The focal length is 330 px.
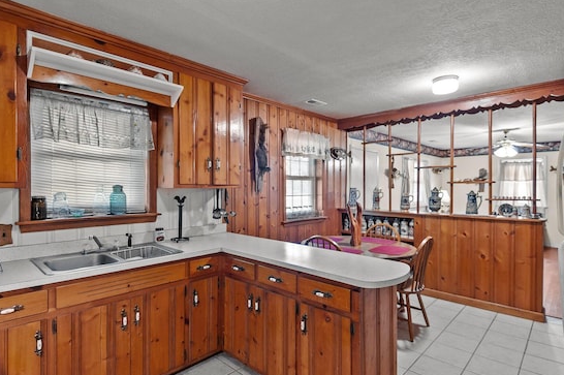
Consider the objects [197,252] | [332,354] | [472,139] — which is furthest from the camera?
[472,139]

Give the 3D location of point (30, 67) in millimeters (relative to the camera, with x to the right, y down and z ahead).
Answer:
(-1497, -712, 1955)

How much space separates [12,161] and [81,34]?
993 millimetres

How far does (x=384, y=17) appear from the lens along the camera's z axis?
2.17m

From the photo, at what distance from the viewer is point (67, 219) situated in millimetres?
2378

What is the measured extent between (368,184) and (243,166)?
283 centimetres

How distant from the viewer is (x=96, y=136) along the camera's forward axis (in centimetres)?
254

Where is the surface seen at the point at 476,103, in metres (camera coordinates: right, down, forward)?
(2.26, -0.97, 3.91)

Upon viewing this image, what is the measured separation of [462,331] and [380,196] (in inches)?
103

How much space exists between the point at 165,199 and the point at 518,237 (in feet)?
12.2

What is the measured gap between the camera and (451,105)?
410cm

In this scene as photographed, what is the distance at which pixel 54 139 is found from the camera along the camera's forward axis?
92.0 inches

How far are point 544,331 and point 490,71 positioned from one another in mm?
2547

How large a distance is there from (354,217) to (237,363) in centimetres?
194

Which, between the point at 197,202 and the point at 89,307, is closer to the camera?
the point at 89,307

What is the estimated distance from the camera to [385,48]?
2.64 m

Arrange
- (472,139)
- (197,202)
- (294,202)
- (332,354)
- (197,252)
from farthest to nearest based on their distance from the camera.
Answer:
1. (472,139)
2. (294,202)
3. (197,202)
4. (197,252)
5. (332,354)

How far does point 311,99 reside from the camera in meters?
4.13

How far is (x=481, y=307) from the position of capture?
3786 mm

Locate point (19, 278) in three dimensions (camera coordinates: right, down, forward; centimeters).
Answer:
(-144, 50, 177)

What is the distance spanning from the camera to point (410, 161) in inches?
288

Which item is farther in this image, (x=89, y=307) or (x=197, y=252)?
(x=197, y=252)
